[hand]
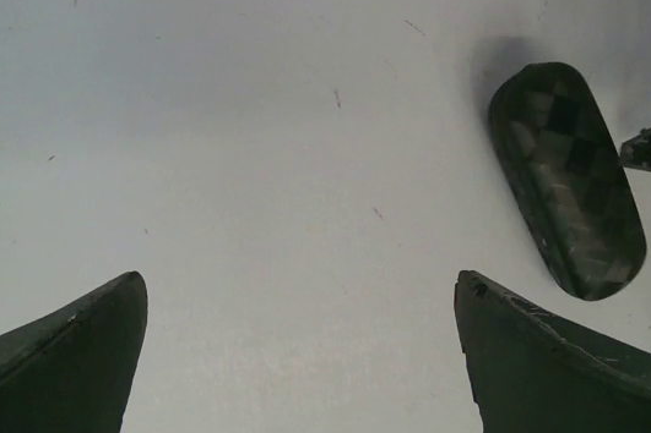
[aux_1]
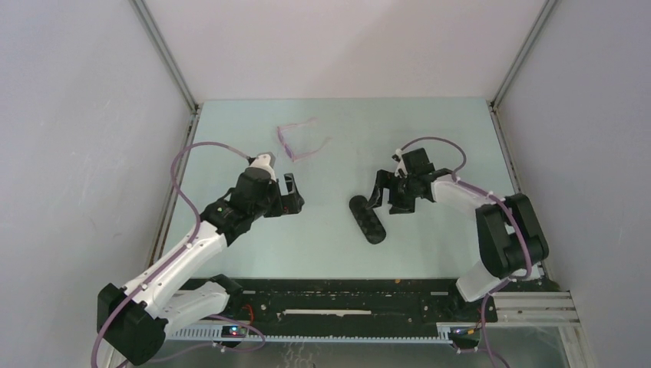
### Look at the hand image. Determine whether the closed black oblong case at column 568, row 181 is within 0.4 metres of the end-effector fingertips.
Yep.

